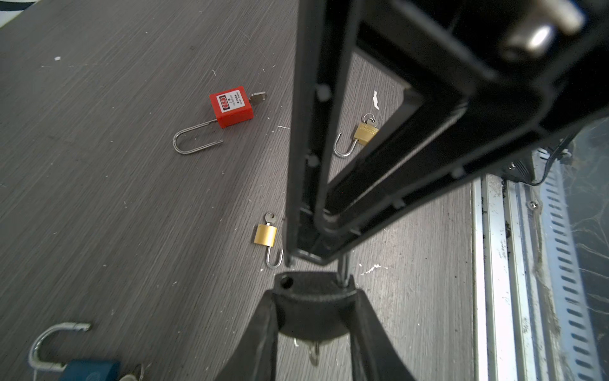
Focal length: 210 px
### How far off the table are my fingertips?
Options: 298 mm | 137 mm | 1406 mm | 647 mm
137 mm

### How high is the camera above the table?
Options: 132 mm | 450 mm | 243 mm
243 mm

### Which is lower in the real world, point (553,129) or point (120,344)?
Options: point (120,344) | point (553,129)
point (120,344)

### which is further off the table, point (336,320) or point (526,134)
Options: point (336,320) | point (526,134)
point (526,134)

